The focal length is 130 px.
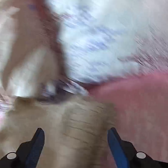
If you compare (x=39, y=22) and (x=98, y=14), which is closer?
(x=98, y=14)

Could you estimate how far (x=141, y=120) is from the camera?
196 millimetres

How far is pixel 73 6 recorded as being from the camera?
0.217m

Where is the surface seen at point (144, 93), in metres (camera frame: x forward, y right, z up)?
(0.239, 0.121, -0.017)

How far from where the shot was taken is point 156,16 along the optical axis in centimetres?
16.7

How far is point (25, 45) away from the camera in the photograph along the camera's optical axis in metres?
0.251

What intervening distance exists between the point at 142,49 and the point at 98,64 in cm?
9.0

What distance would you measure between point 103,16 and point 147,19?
0.075 meters

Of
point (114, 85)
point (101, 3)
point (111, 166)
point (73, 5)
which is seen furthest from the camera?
point (114, 85)

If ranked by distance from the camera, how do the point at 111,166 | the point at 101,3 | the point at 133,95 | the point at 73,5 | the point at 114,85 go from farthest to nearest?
1. the point at 114,85
2. the point at 133,95
3. the point at 73,5
4. the point at 101,3
5. the point at 111,166

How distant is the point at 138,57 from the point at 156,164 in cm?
18.9

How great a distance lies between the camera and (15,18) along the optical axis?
0.228 metres

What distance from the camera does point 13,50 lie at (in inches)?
9.75

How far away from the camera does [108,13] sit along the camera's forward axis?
0.197 m

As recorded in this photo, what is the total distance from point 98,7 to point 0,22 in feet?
0.728

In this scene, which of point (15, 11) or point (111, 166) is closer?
point (111, 166)

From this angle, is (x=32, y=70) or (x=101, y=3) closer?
(x=101, y=3)

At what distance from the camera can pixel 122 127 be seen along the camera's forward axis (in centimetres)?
20.4

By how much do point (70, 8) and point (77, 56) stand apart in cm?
10.2

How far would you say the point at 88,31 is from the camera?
228 millimetres

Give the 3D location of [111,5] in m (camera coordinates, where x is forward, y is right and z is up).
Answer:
(0.189, 0.047, 0.135)

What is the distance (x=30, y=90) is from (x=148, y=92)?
259mm

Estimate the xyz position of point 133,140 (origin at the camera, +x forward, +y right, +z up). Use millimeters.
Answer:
(178, 79, -86)
